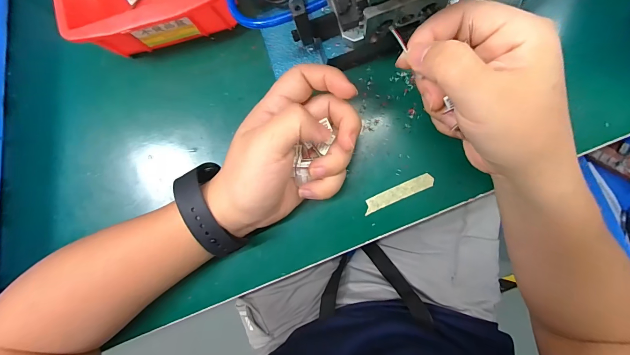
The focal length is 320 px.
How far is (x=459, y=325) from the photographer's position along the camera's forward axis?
1.427ft

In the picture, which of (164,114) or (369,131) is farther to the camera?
(164,114)

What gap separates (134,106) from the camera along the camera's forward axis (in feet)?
1.019

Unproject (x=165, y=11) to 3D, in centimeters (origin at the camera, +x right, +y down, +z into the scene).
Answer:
(-11.3, -12.5, 24.0)

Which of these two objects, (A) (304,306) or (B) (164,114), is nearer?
(B) (164,114)

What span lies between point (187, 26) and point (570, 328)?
0.429m

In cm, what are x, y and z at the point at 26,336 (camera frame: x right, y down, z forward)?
(-21.1, 11.6, 23.3)

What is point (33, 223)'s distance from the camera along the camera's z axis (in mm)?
316

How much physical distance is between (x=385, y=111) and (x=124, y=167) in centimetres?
25.5

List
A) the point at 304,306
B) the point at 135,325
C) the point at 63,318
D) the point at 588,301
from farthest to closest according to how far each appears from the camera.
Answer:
the point at 304,306
the point at 135,325
the point at 588,301
the point at 63,318

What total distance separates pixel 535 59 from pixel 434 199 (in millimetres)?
134

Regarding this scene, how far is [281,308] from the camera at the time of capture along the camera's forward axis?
1.593ft

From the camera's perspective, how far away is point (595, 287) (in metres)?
0.249

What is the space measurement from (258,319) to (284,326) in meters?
0.040

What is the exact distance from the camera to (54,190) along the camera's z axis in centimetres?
31.2

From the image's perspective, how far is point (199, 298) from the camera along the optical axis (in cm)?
30.0

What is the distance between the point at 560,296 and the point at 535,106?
0.634 ft

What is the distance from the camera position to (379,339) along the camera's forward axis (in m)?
0.385

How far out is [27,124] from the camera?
0.319 m

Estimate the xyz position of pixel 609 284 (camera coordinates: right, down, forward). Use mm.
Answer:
(225, 82, 244)

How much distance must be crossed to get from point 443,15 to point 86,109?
1.050 feet

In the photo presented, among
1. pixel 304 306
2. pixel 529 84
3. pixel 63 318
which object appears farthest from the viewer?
pixel 304 306

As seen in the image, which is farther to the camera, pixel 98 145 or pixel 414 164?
pixel 98 145
